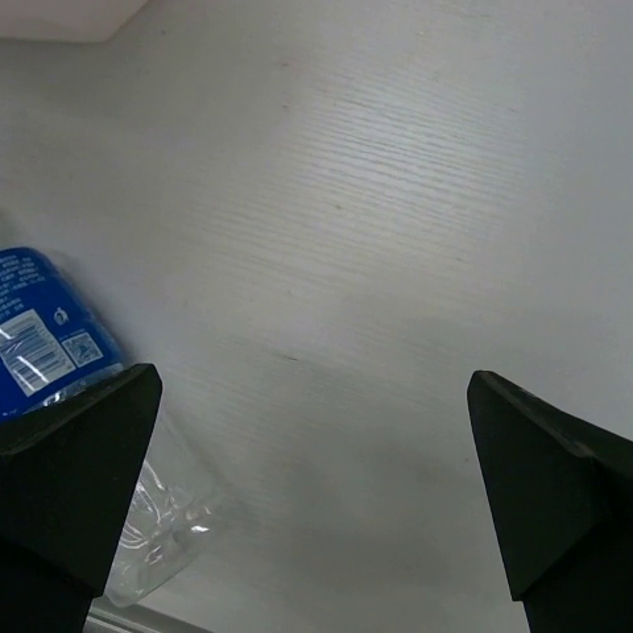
required lateral move for the blue-labelled bottle at (21, 343) = left
the blue-labelled bottle at (21, 343) along-axis offset from fingertips = 1.9 in
